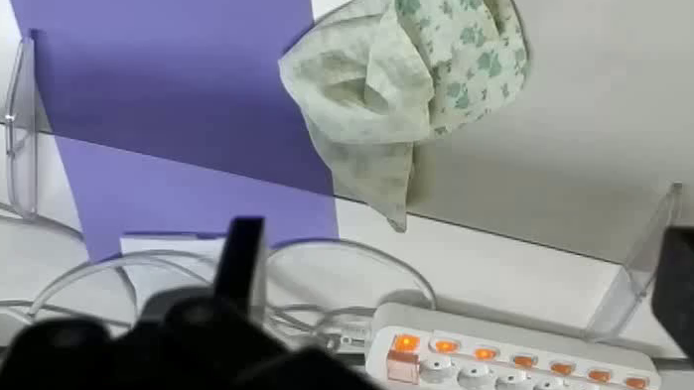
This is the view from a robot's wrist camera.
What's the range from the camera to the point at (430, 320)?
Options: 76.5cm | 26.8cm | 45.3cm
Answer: 76.5cm
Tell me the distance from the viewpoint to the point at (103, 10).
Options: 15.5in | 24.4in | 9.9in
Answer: 24.4in
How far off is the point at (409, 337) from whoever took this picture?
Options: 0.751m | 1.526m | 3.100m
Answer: 0.751m
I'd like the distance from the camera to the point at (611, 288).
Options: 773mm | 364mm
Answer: 773mm
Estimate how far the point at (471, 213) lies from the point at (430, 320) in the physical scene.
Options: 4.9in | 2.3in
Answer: 4.9in
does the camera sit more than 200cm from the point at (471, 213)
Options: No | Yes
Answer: No
